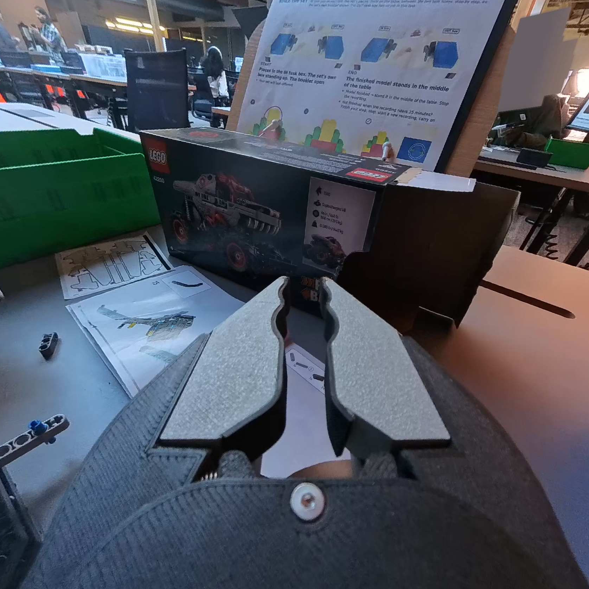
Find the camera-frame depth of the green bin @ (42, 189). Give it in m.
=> I'd say 0.331 meters.
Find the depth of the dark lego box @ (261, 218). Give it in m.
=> I'd say 0.273 meters.
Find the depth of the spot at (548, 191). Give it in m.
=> I'd say 1.244 meters.
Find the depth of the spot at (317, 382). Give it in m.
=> I'd say 0.228 meters.
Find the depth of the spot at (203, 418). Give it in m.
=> I'd say 0.068 meters.
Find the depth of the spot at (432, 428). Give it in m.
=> I'd say 0.064 meters.
